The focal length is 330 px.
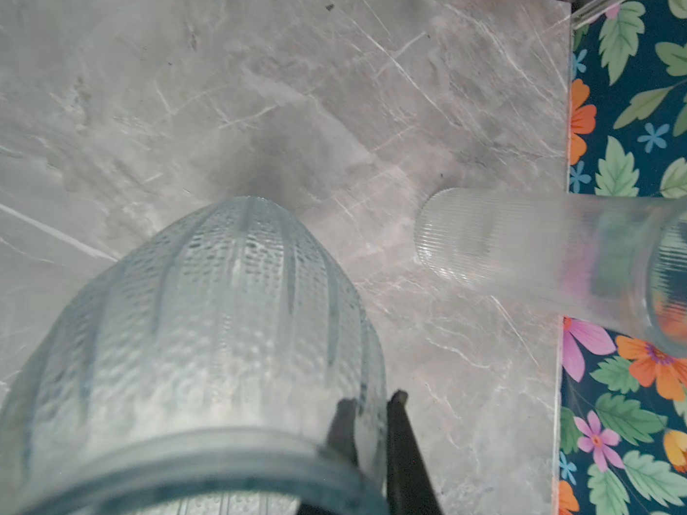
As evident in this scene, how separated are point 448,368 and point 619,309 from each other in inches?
8.50

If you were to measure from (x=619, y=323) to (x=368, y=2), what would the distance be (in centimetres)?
29.5

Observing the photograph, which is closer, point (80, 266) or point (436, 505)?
point (436, 505)

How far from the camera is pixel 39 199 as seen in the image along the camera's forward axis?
0.797 feet

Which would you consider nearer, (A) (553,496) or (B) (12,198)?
(B) (12,198)

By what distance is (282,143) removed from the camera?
0.28 m

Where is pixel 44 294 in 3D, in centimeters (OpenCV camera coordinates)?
(-21.4, 2.3, 25.1)

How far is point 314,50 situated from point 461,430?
0.38 metres

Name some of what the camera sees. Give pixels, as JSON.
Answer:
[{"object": "tilted clear dimpled vase", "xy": [204, 332]}]

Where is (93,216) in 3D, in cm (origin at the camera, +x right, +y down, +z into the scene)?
(-18.3, -3.0, 25.2)

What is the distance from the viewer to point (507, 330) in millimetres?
354

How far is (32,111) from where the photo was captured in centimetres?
23.5

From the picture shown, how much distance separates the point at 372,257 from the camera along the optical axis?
30.7 centimetres

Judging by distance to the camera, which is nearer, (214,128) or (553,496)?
(214,128)

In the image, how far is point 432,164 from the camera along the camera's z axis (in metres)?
0.31

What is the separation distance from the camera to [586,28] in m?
0.37

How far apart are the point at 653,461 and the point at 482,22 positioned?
0.47m

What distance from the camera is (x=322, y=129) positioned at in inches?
11.10
